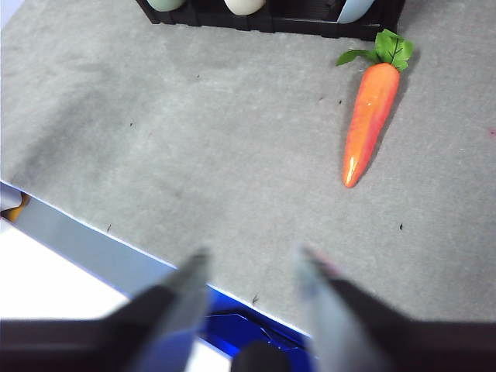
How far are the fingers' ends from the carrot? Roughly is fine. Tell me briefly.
It measures 344 mm.
